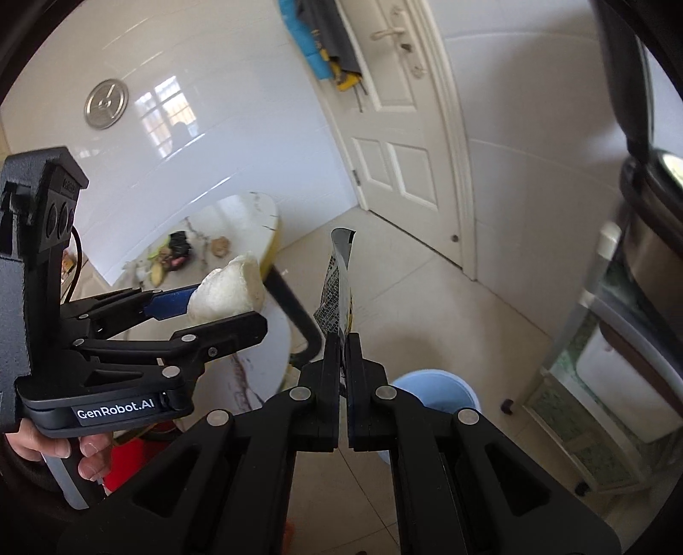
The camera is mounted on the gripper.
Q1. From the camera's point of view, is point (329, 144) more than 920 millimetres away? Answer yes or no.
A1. Yes

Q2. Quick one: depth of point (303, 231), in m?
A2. That's 1.678 metres.

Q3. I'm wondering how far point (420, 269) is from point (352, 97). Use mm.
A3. It's about 844 millimetres.

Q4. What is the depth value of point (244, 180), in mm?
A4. That's 1353 millimetres.

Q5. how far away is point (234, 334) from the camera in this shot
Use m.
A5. Its depth is about 0.118 metres.

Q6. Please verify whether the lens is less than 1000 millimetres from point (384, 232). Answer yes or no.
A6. No

